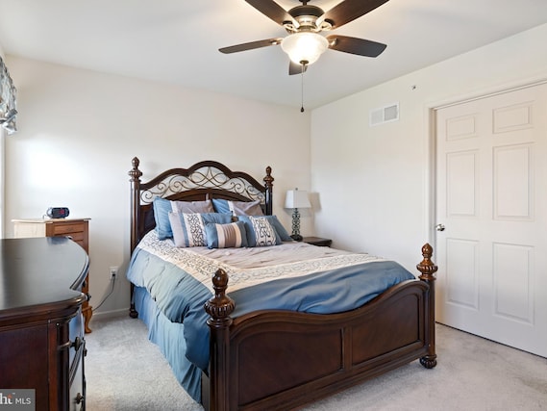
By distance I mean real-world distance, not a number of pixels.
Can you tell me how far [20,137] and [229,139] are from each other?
6.88 feet

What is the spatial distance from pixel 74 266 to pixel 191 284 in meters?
0.86

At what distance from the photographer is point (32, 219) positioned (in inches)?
108

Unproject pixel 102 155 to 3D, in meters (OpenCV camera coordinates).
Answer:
(-1.76, -0.51, 3.44)

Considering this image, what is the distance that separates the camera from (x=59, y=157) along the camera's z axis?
324 centimetres

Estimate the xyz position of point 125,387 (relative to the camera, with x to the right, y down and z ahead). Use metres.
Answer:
(-0.95, 1.17, 2.15)

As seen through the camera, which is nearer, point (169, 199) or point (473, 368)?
point (473, 368)

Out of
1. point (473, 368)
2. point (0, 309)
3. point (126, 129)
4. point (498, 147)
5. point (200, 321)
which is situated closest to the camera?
point (0, 309)

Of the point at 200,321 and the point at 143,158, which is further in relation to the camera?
the point at 143,158

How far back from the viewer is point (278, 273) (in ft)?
6.79

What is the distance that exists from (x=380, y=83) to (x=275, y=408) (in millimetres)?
3390

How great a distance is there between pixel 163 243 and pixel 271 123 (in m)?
2.25

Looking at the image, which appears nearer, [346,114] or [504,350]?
[504,350]

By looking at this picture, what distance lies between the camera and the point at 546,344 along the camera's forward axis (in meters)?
2.55

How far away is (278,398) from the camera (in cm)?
170

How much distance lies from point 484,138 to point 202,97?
3.00 meters

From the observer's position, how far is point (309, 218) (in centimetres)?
487

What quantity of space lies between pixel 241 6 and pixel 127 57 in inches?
55.7

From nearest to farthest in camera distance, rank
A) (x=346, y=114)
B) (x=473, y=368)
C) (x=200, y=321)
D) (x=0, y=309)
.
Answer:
1. (x=0, y=309)
2. (x=200, y=321)
3. (x=473, y=368)
4. (x=346, y=114)

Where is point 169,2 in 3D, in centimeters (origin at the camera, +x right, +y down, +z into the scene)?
(-69, -136, 223)

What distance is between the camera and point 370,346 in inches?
81.5

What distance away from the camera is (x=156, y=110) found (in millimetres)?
3717

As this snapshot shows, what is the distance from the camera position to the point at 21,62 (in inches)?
122
